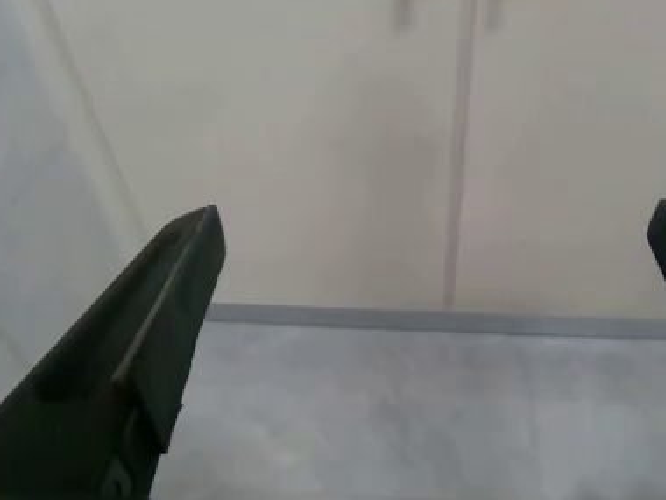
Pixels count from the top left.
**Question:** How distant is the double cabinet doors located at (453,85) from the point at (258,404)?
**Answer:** It's about 521 mm.

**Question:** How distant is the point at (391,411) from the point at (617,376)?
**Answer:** It's about 328 mm.

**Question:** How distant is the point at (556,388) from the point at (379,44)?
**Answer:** It's about 537 mm.

